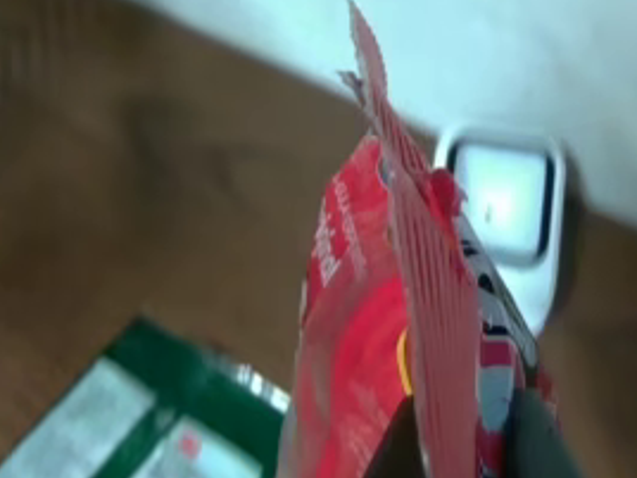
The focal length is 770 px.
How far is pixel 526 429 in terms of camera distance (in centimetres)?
8.1

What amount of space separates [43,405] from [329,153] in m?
0.259

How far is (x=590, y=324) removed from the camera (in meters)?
0.527

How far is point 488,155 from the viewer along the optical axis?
50.3 centimetres

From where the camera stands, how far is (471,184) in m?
0.500

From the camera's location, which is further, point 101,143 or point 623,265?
point 101,143

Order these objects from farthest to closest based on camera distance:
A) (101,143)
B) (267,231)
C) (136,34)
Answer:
(136,34) → (101,143) → (267,231)

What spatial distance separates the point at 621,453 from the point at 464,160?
21.6cm

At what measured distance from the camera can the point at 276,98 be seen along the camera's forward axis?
0.641 meters

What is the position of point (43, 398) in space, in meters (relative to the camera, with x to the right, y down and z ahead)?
(-0.165, 0.097, 0.524)

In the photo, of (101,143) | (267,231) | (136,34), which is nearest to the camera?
(267,231)

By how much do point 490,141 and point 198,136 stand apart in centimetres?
23.8

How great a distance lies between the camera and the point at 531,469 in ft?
0.241

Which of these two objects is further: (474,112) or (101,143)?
(101,143)

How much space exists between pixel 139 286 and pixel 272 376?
11.4cm

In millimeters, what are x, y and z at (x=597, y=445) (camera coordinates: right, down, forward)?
(181, 134, 486)

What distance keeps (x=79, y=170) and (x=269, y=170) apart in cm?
13.8

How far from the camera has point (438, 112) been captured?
0.605 metres

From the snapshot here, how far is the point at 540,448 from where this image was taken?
0.077m

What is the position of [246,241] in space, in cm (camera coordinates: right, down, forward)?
(-4.9, 0.1, 57.4)

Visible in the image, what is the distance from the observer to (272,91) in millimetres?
644

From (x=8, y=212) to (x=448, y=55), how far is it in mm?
332

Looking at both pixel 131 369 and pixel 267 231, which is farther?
pixel 267 231
